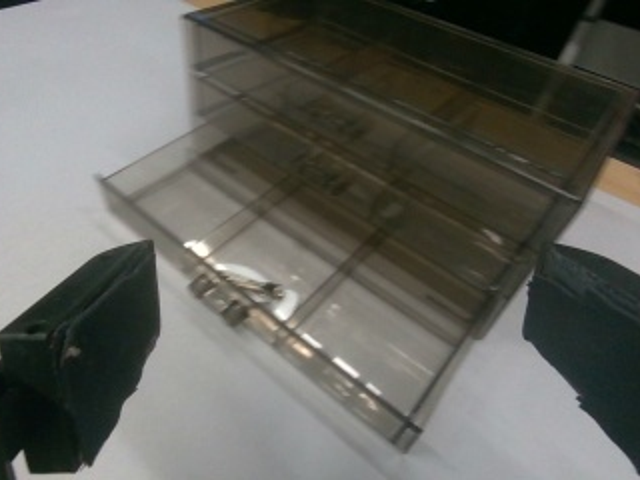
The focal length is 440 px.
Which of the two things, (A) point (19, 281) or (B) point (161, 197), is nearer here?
(A) point (19, 281)

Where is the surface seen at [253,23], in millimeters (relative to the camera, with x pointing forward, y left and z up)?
(278, 43, 141)

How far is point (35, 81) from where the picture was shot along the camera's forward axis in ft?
1.225

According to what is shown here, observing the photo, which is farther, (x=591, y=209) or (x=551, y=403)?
(x=591, y=209)

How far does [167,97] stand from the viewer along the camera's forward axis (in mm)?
376

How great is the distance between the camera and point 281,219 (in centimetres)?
28.9

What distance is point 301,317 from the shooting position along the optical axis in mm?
240

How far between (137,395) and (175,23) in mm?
434

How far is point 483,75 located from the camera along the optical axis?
278mm

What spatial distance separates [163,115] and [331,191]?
191 mm

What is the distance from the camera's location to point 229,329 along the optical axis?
23.0 centimetres

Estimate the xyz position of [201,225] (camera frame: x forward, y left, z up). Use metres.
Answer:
(0.278, 0.077, 0.010)

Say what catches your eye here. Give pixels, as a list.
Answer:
- smoky transparent drawer box [433, 121]

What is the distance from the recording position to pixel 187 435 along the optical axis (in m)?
0.192

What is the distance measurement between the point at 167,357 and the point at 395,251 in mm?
151

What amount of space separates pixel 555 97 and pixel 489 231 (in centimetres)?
11.3

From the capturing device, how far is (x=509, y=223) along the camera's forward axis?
19.6 cm

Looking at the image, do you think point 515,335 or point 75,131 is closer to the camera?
point 515,335
